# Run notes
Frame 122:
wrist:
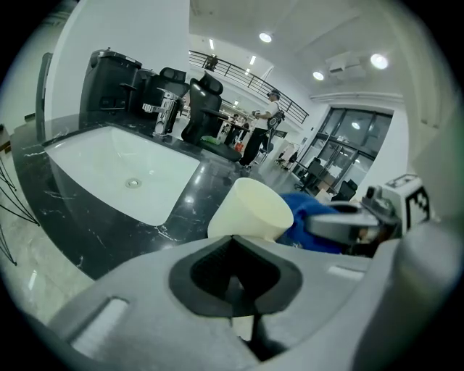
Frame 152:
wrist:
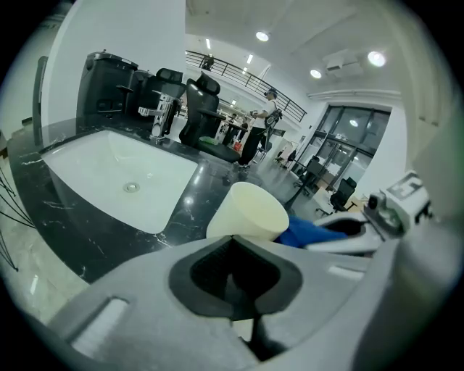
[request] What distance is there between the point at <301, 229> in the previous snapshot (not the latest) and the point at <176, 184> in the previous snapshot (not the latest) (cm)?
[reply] ~23.5 centimeters
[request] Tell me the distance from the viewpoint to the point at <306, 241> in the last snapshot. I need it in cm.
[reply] ~10.5 centimeters
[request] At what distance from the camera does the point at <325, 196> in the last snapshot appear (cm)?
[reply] ~285.2 centimeters
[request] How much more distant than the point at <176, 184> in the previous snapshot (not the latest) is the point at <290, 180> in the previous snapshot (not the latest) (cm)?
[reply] ~360.1 centimeters
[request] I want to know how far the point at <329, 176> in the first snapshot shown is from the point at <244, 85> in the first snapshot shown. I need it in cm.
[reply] ~552.6 centimeters
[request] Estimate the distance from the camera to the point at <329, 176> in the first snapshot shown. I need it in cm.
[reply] ~361.4 centimeters
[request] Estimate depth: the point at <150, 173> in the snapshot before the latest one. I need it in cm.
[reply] ~20.3 centimeters
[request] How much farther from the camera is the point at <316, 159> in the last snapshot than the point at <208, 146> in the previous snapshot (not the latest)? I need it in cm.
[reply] 179.8 centimeters
